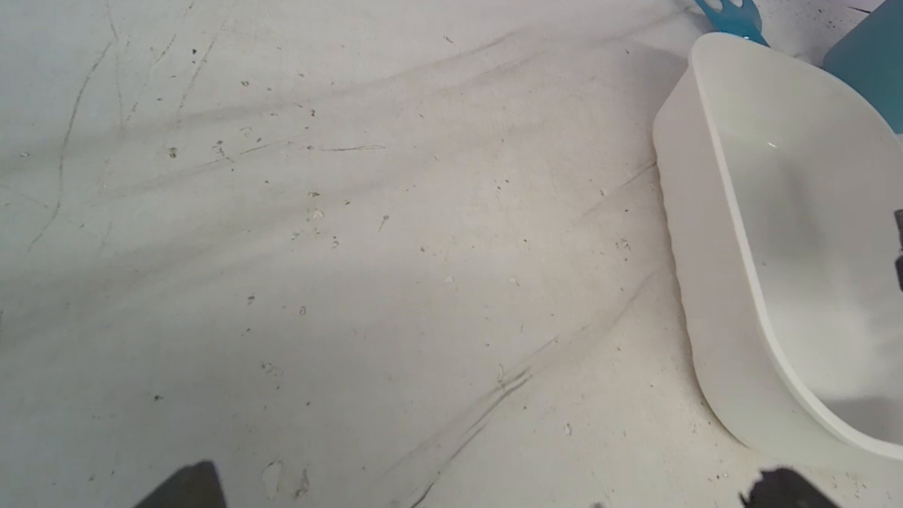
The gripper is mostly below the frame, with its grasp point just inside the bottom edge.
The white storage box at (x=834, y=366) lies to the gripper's right.
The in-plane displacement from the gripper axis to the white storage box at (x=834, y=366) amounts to 20.1 cm to the right and 14.7 cm down.
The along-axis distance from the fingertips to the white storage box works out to 18.2 cm.
